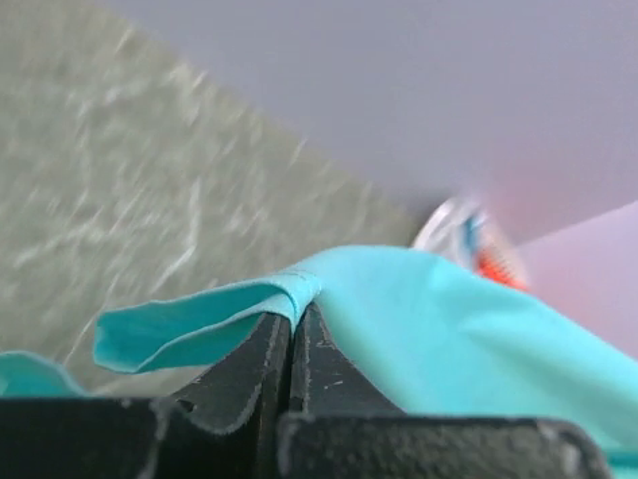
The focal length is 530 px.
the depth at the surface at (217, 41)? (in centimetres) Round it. 65
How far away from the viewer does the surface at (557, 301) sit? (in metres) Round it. 0.94
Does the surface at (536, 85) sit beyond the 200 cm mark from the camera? No.
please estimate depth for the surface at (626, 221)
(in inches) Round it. 36
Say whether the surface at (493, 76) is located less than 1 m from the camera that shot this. Yes.
